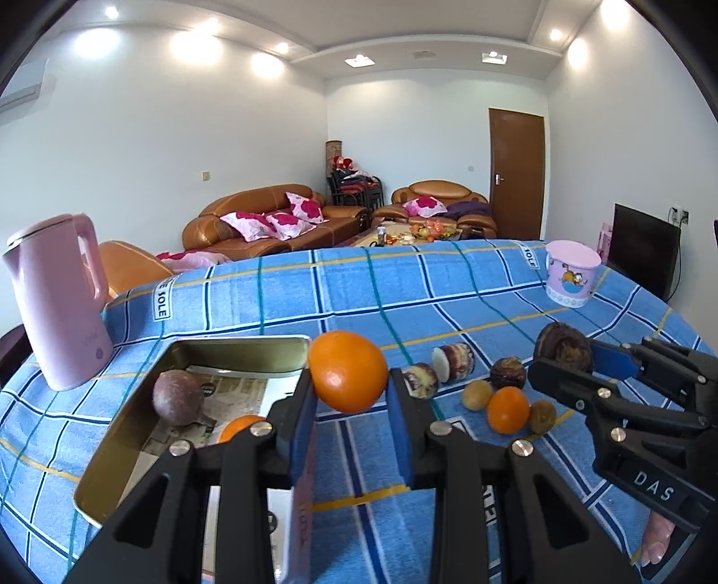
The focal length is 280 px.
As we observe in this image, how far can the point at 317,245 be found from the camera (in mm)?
2455

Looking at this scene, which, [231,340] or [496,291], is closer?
[231,340]

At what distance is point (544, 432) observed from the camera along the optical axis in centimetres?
16.0

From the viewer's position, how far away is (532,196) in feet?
10.602

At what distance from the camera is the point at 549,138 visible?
105.84 inches

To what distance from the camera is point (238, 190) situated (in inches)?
103.30

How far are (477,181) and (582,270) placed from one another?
3.963m

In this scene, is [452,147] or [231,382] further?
[452,147]

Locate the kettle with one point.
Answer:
[58, 301]

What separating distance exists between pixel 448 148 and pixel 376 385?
434.5 cm

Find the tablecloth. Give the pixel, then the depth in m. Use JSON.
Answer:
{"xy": [448, 288], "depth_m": 0.387}

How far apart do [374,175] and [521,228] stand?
245.3cm

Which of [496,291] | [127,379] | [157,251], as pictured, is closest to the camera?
[127,379]

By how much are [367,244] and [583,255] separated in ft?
5.089

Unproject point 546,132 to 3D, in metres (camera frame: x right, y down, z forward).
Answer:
(2.911, -2.606, 2.664)

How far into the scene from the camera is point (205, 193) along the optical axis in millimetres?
2247

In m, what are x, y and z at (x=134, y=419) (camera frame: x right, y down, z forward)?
(-0.178, 0.092, 0.159)

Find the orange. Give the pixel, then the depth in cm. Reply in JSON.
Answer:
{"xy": [348, 371], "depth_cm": 10.5}

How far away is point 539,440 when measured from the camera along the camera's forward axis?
6.36 inches

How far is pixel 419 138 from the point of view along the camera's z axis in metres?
3.502
